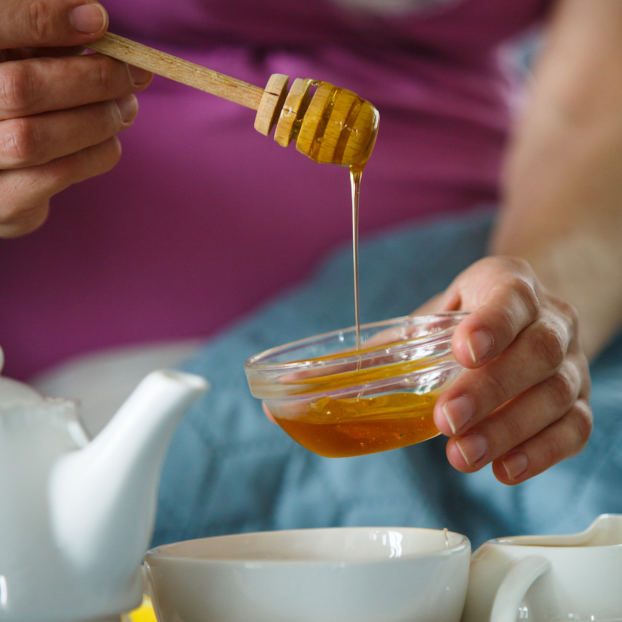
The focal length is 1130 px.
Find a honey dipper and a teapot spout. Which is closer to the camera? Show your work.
Honey dipper: at (273, 104), depth ≈ 42.1 cm
Teapot spout: at (119, 482), depth ≈ 34.0 cm
Comparison: 34.0 < 42.1
Answer: teapot spout
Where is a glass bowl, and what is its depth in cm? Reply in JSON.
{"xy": [358, 384], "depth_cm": 41.8}
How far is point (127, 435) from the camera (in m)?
0.340
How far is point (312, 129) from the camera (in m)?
0.417
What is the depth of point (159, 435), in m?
0.341
